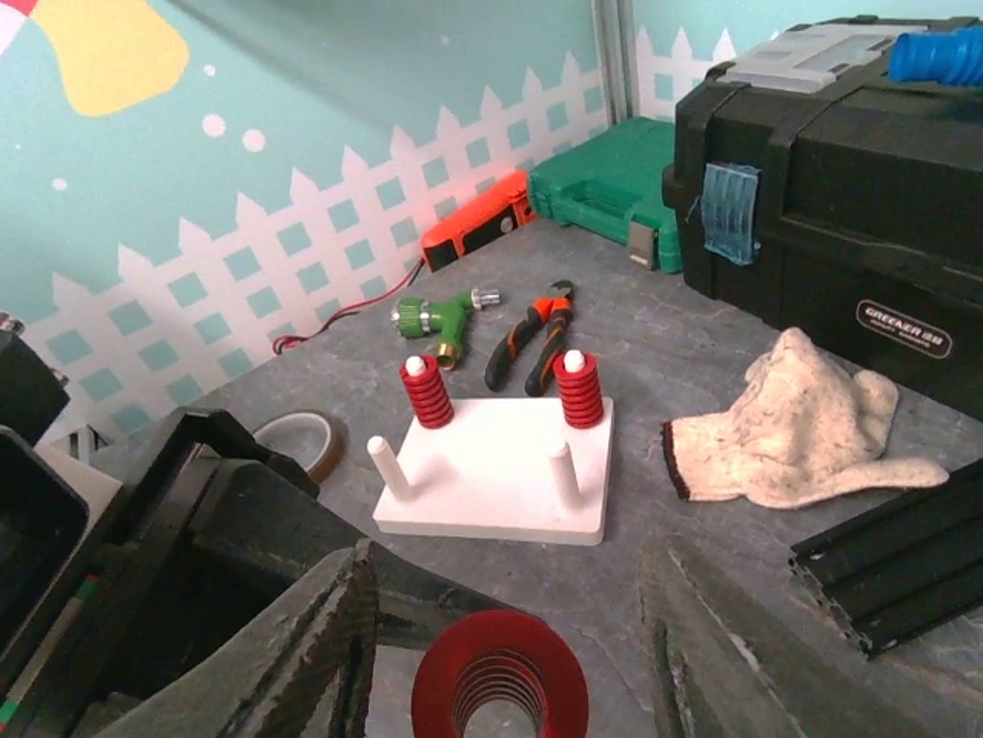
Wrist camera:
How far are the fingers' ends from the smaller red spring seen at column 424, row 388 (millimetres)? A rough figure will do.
352 mm
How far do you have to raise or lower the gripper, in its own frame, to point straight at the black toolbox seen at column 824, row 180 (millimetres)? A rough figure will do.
Up: 10 mm
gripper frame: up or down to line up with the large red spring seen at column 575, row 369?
Down
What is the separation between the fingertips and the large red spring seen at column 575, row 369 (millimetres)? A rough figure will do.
312 mm
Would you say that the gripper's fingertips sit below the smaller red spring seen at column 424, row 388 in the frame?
Yes
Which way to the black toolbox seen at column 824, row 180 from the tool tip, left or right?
Right
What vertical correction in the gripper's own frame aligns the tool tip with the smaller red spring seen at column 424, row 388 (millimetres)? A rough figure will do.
Down: 142 mm
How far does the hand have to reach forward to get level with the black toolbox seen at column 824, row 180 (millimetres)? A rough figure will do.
315 mm
